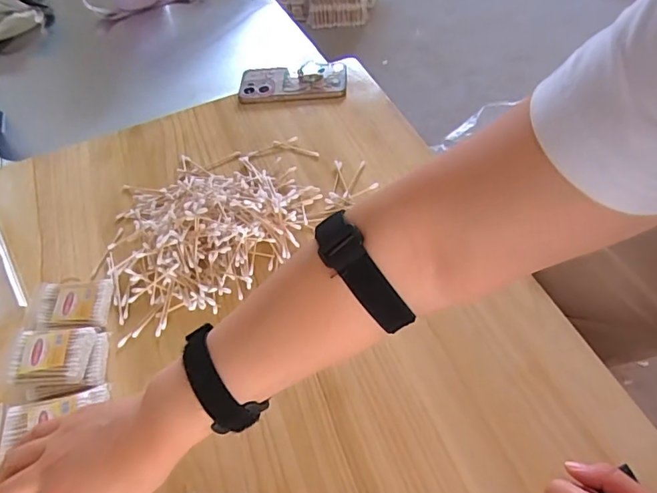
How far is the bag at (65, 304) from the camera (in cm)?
54.8
